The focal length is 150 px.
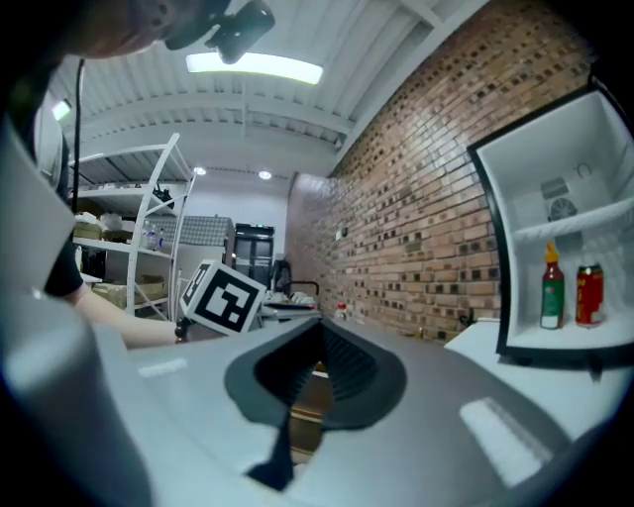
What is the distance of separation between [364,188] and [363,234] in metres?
0.439

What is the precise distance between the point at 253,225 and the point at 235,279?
6145mm

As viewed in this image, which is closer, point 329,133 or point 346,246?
point 346,246

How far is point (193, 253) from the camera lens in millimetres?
2065

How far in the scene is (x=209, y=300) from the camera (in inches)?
4.86

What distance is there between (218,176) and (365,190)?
6.651 metres

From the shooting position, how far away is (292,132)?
1.835 meters

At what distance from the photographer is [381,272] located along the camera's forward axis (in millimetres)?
1048

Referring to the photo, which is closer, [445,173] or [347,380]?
[347,380]

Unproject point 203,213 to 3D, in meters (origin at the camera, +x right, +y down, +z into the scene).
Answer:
(-4.548, -1.342, 5.066)

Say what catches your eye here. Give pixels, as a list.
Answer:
- red can [589,296]
- sauce bottle [552,290]

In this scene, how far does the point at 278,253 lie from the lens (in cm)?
564.7

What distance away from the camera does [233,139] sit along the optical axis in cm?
157.9

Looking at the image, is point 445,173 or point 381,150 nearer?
point 445,173

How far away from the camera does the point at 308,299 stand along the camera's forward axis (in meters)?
2.142

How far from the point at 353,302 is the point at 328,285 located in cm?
61.5

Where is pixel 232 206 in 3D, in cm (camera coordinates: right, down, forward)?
(-340.4, -161.9, 540.4)

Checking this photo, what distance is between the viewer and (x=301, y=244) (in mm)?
3536
